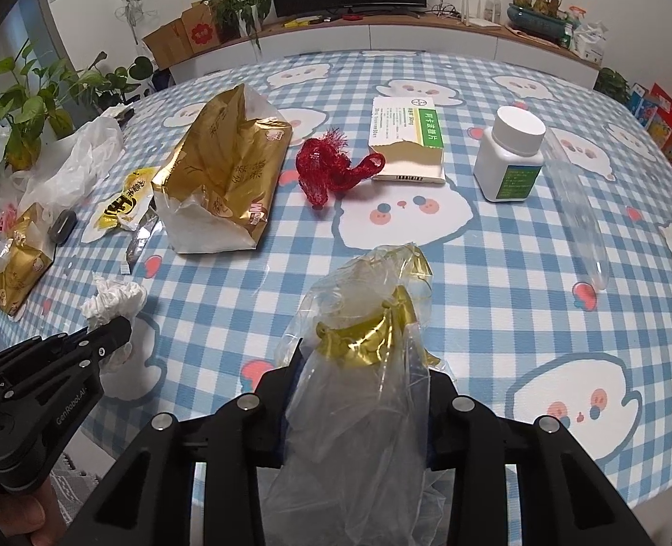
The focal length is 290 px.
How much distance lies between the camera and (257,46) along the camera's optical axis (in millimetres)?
1078

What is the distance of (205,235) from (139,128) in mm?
418

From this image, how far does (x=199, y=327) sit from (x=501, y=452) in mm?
188

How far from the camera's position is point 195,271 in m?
0.208

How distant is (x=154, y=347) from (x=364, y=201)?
0.632 ft

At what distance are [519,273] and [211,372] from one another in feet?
0.693

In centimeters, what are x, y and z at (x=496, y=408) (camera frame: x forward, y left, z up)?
(13.2, -8.7, -7.5)

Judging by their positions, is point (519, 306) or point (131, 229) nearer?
point (519, 306)

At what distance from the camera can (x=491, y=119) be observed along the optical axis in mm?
256

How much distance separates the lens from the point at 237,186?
22.7cm

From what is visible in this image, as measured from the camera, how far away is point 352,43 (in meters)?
1.028

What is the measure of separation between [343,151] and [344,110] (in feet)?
0.255

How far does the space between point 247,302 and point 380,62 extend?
402 millimetres

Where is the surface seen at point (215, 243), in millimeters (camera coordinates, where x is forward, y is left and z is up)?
(193, 85, 21)

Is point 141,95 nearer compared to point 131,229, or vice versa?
point 131,229

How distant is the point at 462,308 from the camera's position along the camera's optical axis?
0.164 meters

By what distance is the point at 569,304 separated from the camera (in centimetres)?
15.0

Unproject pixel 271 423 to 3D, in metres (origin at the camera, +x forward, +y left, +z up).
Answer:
(0.071, 0.018, -0.040)

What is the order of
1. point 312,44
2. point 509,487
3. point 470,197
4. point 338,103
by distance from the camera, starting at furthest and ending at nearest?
1. point 312,44
2. point 338,103
3. point 470,197
4. point 509,487

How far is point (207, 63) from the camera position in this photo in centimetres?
116.1

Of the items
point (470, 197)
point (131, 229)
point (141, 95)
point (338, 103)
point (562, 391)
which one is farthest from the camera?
point (141, 95)

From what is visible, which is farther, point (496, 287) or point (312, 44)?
point (312, 44)

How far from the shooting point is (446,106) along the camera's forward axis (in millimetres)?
275
